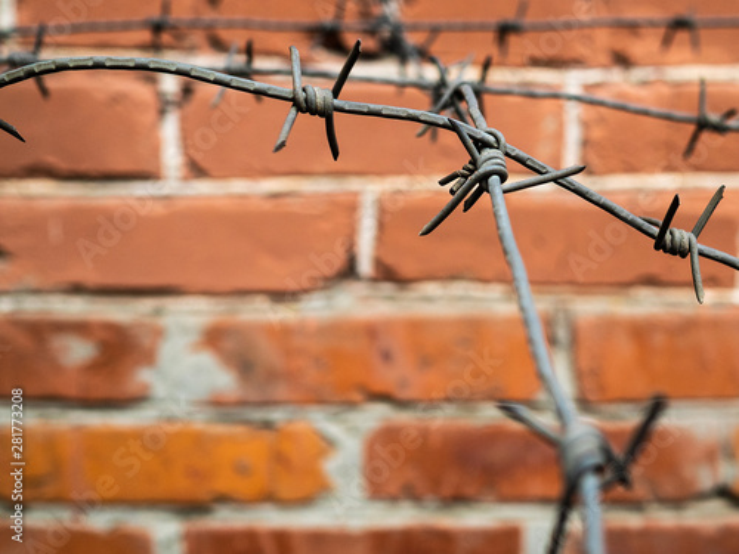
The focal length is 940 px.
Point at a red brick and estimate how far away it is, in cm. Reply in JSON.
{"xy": [356, 136], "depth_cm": 61.1}
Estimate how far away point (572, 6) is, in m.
0.615
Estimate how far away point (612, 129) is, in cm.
61.7
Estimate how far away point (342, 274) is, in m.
0.614
